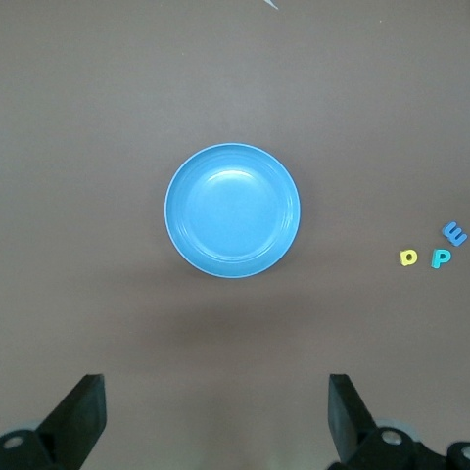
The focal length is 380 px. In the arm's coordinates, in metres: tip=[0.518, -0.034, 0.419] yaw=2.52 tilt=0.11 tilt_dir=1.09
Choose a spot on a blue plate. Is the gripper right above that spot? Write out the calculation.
Blue plate: pixel (231, 201)
Where the gripper would land: (230, 225)
Gap right in the image ≈ 0.003 m
Gap up in the image ≈ 0.035 m
Image right, in the arm's axes = (cos(yaw), sin(yaw)) = (cos(2.52), sin(2.52)) = (-0.813, 0.582)
Image up, in the arm's axes = (-sin(yaw), cos(yaw)) = (-0.582, -0.813)
Move = gap right × image right + gap up × image up = 0.003 × (-0.813, 0.582) + 0.035 × (-0.582, -0.813) = (-0.023, -0.027) m
Target = tip + move = (0.518, -0.034) + (-0.023, -0.027) = (0.495, -0.061) m
Length of the move = √((-0.023)² + (-0.027)²) = 0.035 m
Lined up (within 0.02 m)? 0.035 ≥ 0.02, so no
